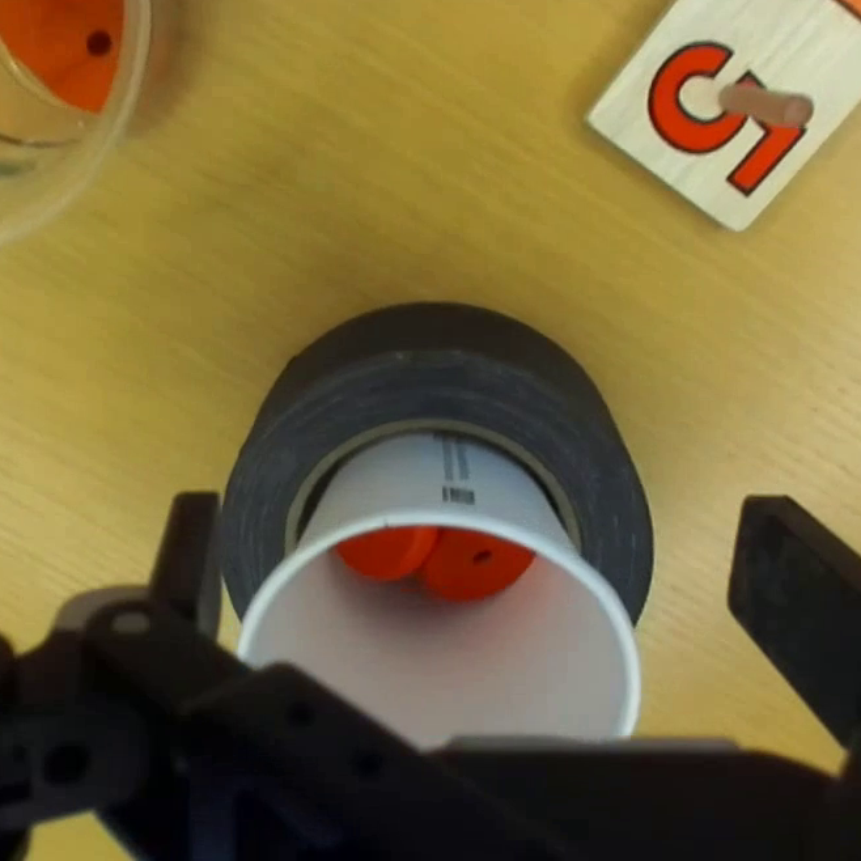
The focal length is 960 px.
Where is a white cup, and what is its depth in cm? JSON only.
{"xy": [513, 662], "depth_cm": 25.7}
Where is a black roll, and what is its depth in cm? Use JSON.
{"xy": [420, 368], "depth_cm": 25.0}
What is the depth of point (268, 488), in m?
0.268
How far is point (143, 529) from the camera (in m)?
0.335
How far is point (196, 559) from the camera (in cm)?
13.2
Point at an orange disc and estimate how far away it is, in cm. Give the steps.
Pixel: (473, 564)
Edge pixels: (429, 554), (513, 582)
Size in pixels = sqrt((513 - 429)**2 + (582 - 554)**2) = 89 px
Real size ~ 2.6 cm
Depth = focal length * real size / size in pixels = 960 * 2.6 / 89 = 28.0 cm
